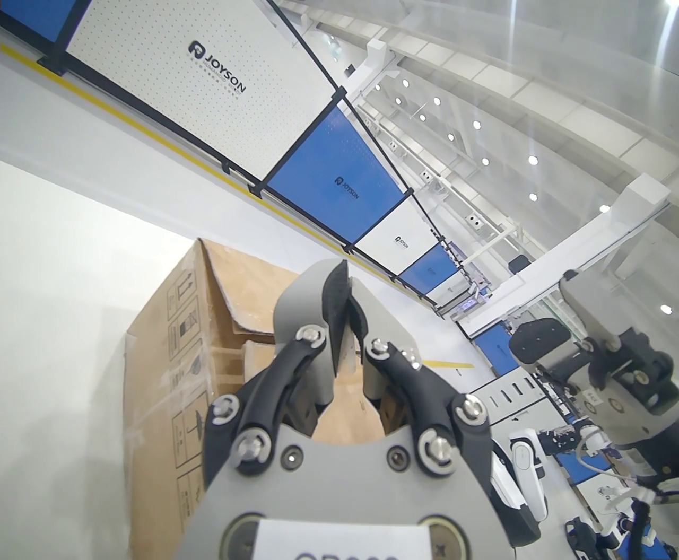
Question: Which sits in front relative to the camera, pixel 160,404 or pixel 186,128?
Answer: pixel 160,404

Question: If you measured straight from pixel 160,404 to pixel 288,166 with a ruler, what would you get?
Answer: approx. 2.41 m

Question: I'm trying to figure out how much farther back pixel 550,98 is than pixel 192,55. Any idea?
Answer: approx. 3.77 m

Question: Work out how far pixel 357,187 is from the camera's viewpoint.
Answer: approx. 2.75 m

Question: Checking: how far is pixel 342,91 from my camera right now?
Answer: approx. 1.98 m

